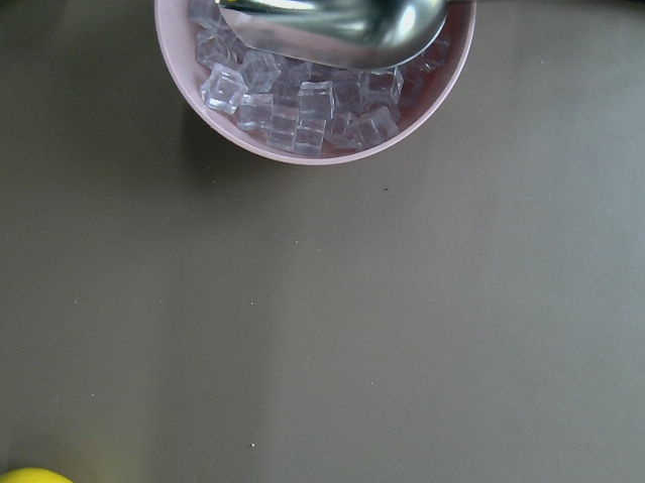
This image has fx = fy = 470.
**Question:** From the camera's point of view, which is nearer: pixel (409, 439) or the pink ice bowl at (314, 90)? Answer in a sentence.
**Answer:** Depth-wise, of pixel (409, 439) and the pink ice bowl at (314, 90), the nearer is the pink ice bowl at (314, 90).

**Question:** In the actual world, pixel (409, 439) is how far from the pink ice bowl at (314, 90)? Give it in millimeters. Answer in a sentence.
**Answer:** The 3D distance between pixel (409, 439) and the pink ice bowl at (314, 90) comes to 284 mm.

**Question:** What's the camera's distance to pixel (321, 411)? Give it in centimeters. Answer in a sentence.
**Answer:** Measured from the camera, pixel (321, 411) is 38.4 cm away.

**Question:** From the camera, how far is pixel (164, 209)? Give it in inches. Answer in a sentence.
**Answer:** The range from the camera to pixel (164, 209) is 15.2 in.

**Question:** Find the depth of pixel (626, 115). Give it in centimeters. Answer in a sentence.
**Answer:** Along the camera's viewing axis, pixel (626, 115) is 37.9 cm out.

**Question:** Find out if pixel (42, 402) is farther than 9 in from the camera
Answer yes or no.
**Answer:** yes

